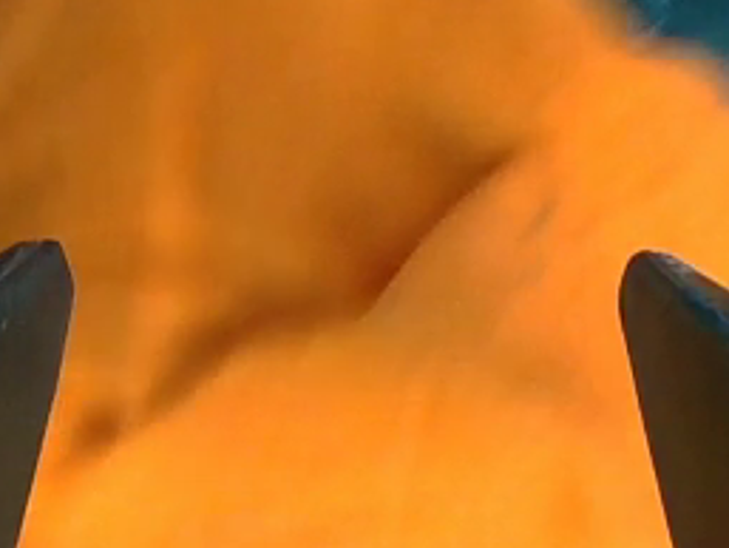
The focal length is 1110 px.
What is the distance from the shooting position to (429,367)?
0.183 m

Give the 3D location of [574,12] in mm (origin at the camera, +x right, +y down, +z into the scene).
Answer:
(34, -42, 173)

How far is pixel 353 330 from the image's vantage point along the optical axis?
7.06 inches

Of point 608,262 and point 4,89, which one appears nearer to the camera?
point 4,89

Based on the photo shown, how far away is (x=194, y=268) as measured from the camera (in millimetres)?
172

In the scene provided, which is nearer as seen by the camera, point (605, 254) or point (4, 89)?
point (4, 89)

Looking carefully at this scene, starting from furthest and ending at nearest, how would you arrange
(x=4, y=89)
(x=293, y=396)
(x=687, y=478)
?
1. (x=293, y=396)
2. (x=4, y=89)
3. (x=687, y=478)

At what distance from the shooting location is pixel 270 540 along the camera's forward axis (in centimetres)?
18.6

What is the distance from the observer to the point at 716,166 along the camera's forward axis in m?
0.186

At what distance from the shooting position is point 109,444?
178 mm

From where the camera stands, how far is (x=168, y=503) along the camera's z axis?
0.182 metres

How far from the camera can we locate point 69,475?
0.585 feet

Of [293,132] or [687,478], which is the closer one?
[687,478]

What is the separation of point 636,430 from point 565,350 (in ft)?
0.064

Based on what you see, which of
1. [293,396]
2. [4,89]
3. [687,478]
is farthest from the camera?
[293,396]

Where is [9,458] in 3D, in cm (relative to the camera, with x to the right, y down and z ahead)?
(-4.0, 2.1, 12.9)

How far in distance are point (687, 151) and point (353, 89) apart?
0.193 feet

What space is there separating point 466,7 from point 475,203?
0.031m

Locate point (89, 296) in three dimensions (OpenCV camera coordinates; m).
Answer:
(-0.042, 0.003, 0.171)

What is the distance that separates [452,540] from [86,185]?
84 millimetres

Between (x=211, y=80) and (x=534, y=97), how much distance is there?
51 mm

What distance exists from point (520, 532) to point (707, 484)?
76 mm

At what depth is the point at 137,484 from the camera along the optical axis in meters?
0.180
